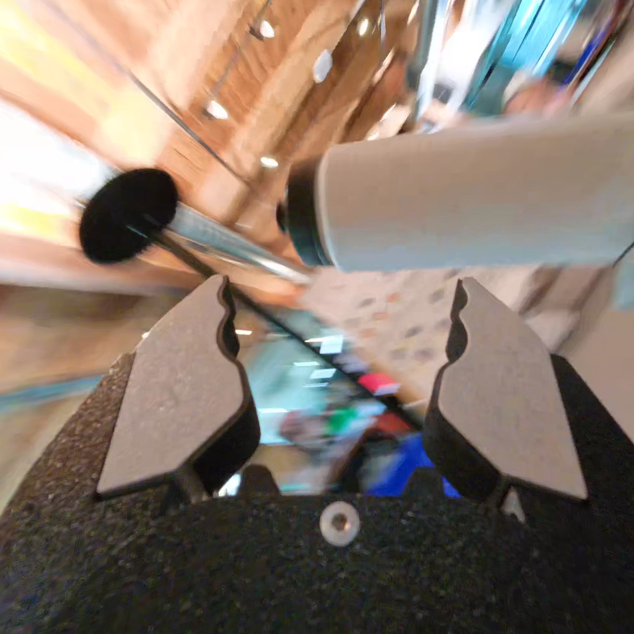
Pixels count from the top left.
Query: So how far away from us is pixel 111,215 in this picture? (Unit: inches) Roughly is fine.
Result: 43 in
Query: How far away from the viewer does pixel 576,240 sit? (Unit: inches) Roughly is fine.
Result: 5 in
Query: Which of the two, pixel 109,386 or pixel 137,299, is further from the camera?
Result: Pixel 137,299
Query: In this picture, how far from the camera is pixel 180,58? (Unit: inches) Roughly is fine.
Result: 90 in
Query: What's the camera's distance to pixel 509,90? (Unit: inches) Roughly is fine.
Result: 84 in
Query: If you stretched a string from pixel 111,215 straight to pixel 576,240, how long would it be? (Unit: inches) Roughly is fine.
Result: 49 in
